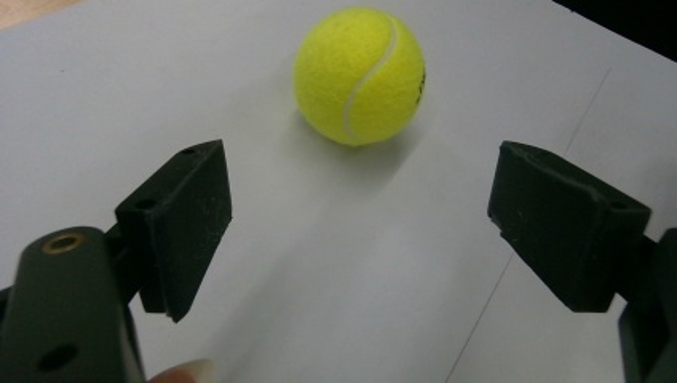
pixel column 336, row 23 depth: 152 millimeters.
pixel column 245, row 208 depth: 164 millimeters.
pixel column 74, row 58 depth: 194 millimeters.
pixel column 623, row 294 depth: 70 millimeters.
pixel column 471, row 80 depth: 245 millimeters.
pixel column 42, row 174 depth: 156 millimeters.
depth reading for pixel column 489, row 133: 220 millimeters.
